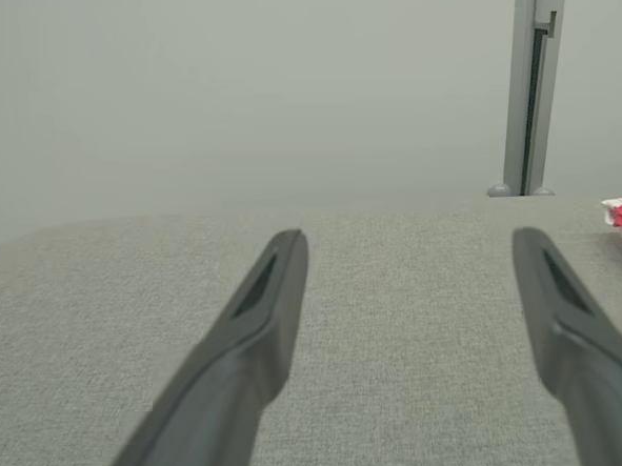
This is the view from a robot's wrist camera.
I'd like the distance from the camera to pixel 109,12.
~745 millimetres

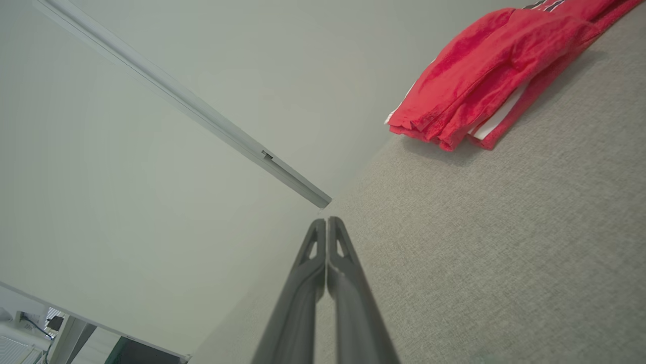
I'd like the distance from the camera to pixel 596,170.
~150 millimetres

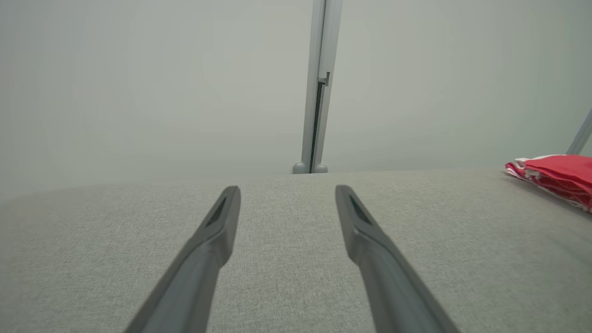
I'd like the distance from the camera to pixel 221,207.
~88 millimetres

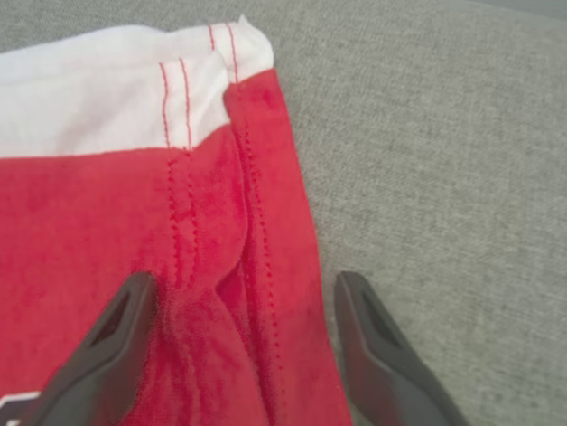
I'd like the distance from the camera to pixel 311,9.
~147 millimetres

